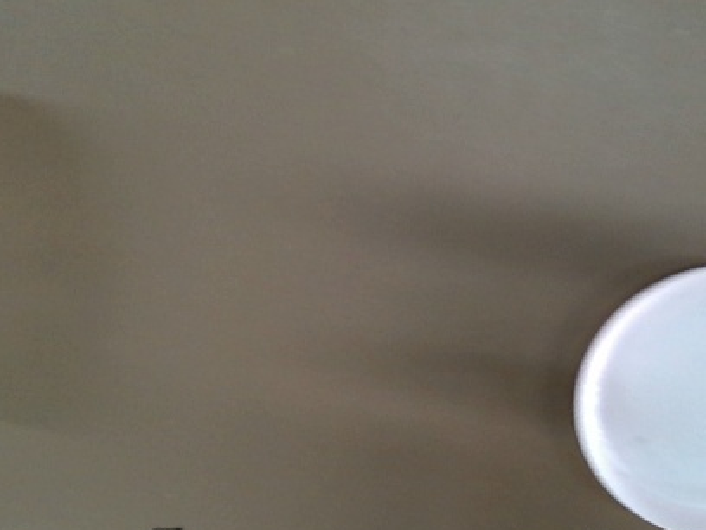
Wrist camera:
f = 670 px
Operator: Which has the larger distance to the camera, the point at (295, 139) or the point at (175, 506)? Answer in a sentence.
Robot: I think the point at (175, 506).
Operator: depth of the point at (525, 470)
Tell me briefly.
Robot: 447 millimetres.
Operator: The point at (696, 151) and the point at (218, 189): which one is nearer to the camera? Answer in a sentence.
Robot: The nearer one is the point at (696, 151).
Operator: In three-dimensional space, how far apart are the point at (696, 151) and the point at (218, 189)? Tell me briefly.
Robot: Best guess: 309 millimetres.
Operator: does the point at (248, 232) sit further than 1000 millimetres away from the lens
True or false?
Robot: false
Operator: is the point at (359, 250) closer than 240 millimetres to the camera
True or false?
Robot: false
